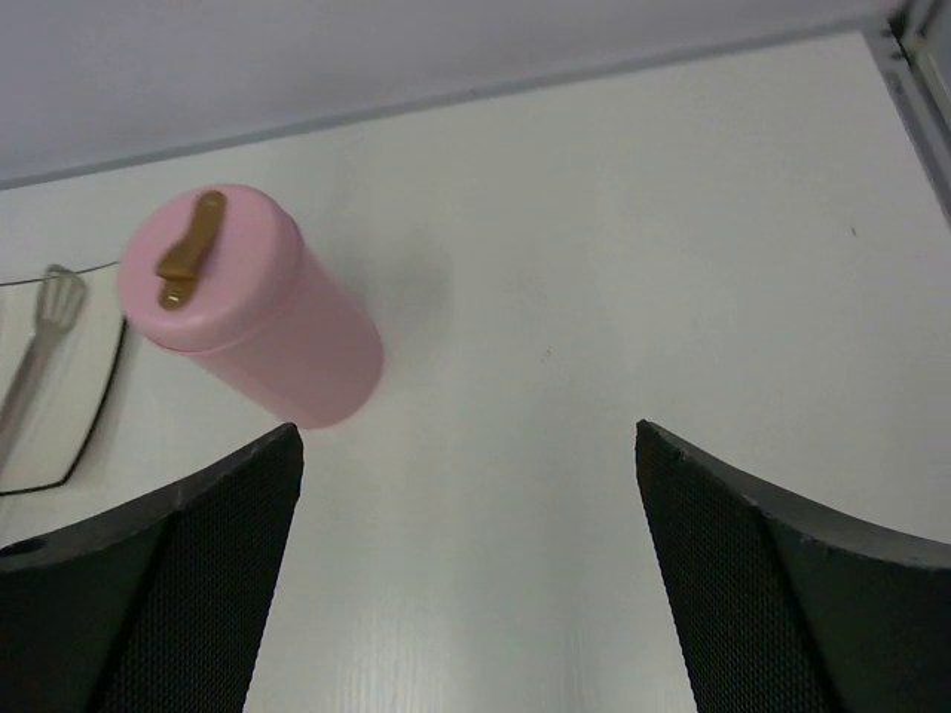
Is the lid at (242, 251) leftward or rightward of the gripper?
Confirmed: left.
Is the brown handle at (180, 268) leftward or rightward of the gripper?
Confirmed: left.
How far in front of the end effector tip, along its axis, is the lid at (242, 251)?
16.9 centimeters forward.
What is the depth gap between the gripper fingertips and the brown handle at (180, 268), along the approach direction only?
About 15.6 centimeters along the axis.
